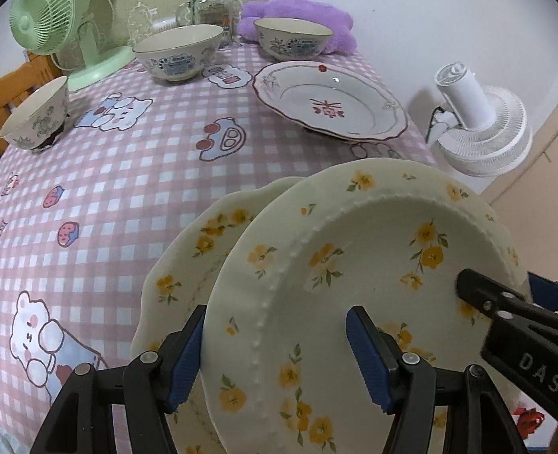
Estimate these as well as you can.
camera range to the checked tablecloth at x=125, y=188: 0.188 m
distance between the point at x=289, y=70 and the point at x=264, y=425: 0.340 m
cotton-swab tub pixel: cotton-swab tub not visible
